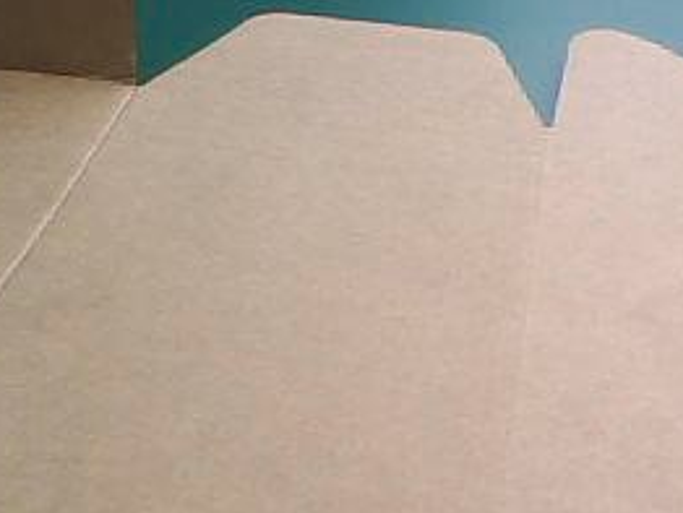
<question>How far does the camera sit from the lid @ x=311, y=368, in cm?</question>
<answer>The depth is 41.4 cm.</answer>
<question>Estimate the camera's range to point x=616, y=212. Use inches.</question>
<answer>It's 19.7 in away.</answer>
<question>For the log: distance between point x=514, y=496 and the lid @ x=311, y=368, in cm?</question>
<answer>About 8.2 cm, straight-line.</answer>
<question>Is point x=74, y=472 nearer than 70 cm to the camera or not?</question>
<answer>Yes</answer>
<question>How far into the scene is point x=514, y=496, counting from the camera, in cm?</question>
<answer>Roughly 37.1 cm from the viewpoint.</answer>
